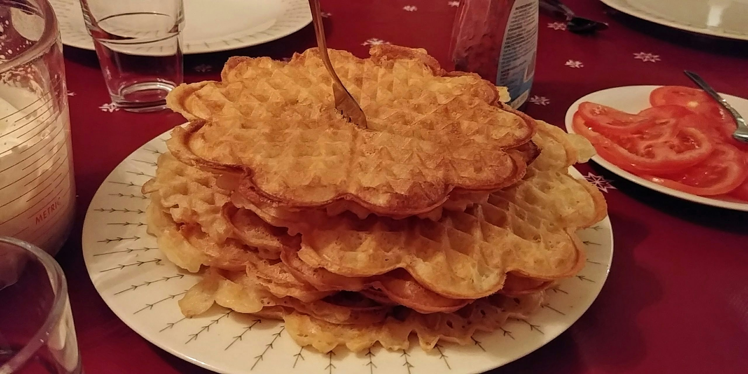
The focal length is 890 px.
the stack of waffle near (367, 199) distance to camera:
0.39 m
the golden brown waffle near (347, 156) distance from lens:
0.42 m
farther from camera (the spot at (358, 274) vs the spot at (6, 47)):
the spot at (6, 47)
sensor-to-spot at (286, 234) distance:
0.41 m
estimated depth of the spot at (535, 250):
0.41 m
